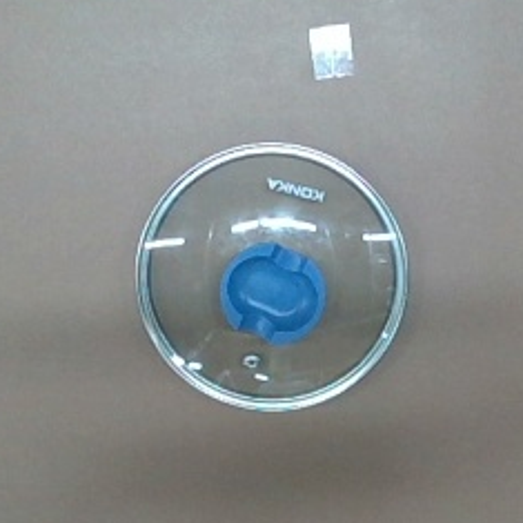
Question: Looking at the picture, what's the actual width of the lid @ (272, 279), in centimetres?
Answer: About 16.9 centimetres across.

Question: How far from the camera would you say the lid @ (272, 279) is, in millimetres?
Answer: Somewhere near 503 millimetres.

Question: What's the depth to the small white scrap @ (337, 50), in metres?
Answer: 0.527 metres from the camera.

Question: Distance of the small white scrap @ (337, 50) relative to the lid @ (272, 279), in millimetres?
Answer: Roughly 149 millimetres in a straight line.

